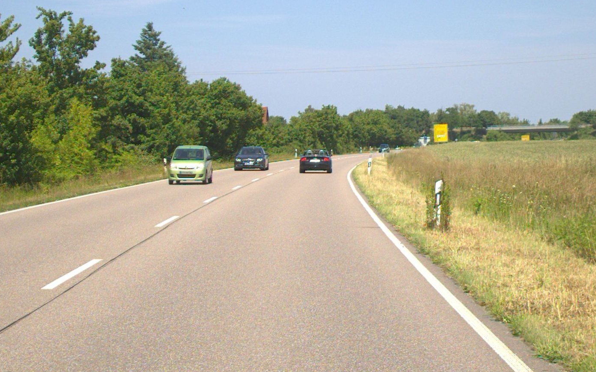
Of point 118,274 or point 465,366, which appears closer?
point 465,366

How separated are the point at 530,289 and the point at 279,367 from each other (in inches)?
215

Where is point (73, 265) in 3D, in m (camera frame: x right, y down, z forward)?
(-2.81, 0.99, 18.48)

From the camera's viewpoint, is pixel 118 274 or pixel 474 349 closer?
pixel 474 349

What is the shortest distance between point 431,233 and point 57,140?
3954 centimetres

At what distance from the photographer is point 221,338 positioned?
38.3ft

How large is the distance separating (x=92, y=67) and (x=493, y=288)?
62191 mm

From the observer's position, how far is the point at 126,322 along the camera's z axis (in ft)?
41.3

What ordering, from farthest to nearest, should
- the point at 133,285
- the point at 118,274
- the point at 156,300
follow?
the point at 118,274 > the point at 133,285 > the point at 156,300

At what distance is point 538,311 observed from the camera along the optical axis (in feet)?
42.7

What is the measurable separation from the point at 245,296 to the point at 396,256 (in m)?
5.30

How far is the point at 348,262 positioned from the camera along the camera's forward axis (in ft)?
62.7

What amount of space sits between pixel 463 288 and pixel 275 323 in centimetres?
380

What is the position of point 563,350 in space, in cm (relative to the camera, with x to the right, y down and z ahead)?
(189, 116, 1049)

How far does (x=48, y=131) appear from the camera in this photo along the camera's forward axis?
62748 millimetres

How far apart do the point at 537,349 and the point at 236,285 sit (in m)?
5.56

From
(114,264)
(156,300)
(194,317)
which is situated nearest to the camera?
(194,317)

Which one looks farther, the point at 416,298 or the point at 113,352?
the point at 416,298

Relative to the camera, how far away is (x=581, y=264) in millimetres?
19151

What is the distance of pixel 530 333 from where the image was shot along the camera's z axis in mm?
11690

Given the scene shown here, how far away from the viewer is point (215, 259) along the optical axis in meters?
19.5

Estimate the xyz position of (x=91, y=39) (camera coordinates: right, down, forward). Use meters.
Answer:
(-10.23, -7.24, 72.86)

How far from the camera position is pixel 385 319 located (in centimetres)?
1316
